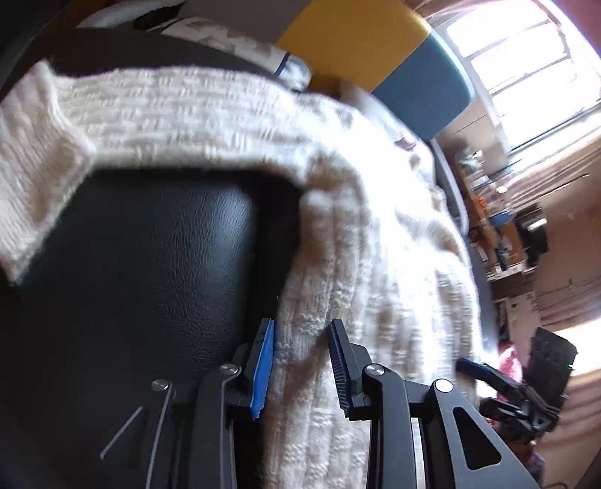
<question>Would you say pixel column 146, row 283 lies more than 0.2 m from where the camera is?</question>
<answer>no</answer>
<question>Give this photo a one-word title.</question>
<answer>Knitwear</answer>
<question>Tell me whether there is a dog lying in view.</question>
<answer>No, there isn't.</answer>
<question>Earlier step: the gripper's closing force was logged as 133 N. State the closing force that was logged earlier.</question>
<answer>The logged closing force was 133 N.</answer>
<question>depth of the black leather seat at pixel column 150, row 263
In m, please.</question>
<answer>0.115</answer>
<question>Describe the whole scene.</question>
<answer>A cream knitted garment is spread over a black, leather-like surface, with the dark jaws of a gripper in front of it. A yellow and blue panel or cushion is behind it, and bright windows with curtains are on the right. Another gripper-like device and some cluttered shelves are also visible in the room.</answer>
